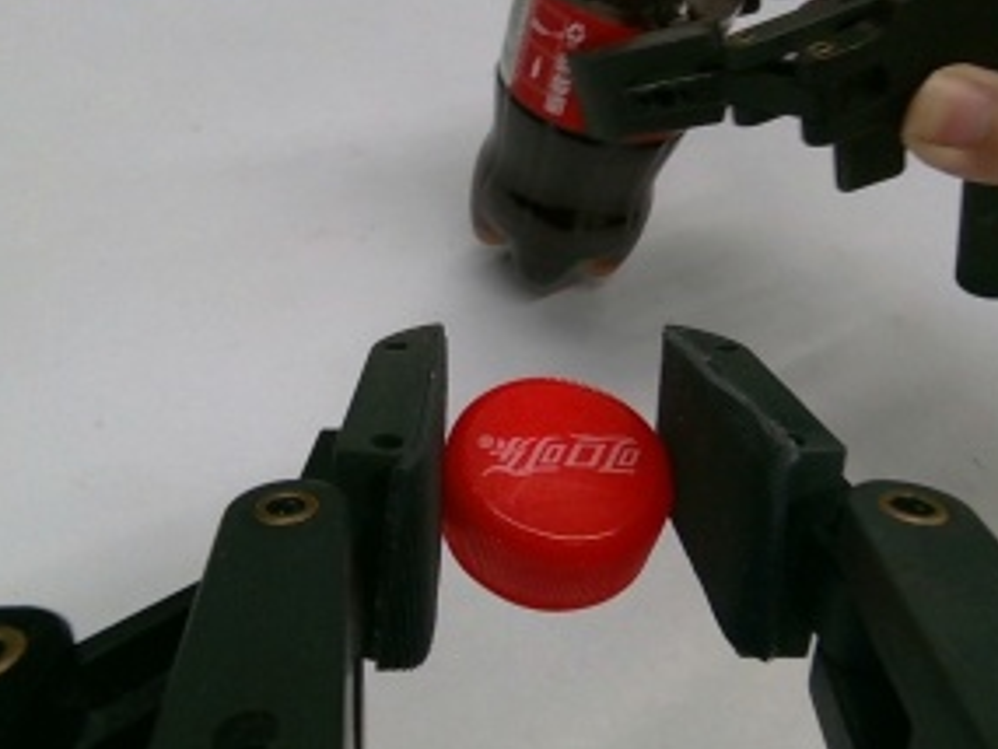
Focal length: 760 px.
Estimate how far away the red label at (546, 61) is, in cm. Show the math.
Physical span ~ 2.8 cm
Endpoints: (524, 102), (577, 8)
Apparent span = sqrt((577 - 524)**2 + (102 - 8)**2) = 108 px
Distance = focal length * physical span / apparent span = 760 * 2.8 / 108 = 19.7 cm
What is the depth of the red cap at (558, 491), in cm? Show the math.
Physical span ~ 3.0 cm
Endpoints: (558, 383), (558, 607)
Apparent span = 607 - 383 = 224 px
Distance = focal length * physical span / apparent span = 760 * 3.0 / 224 = 10.2 cm
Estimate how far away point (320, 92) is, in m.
0.32
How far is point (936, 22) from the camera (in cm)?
15.8
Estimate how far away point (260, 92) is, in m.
0.31
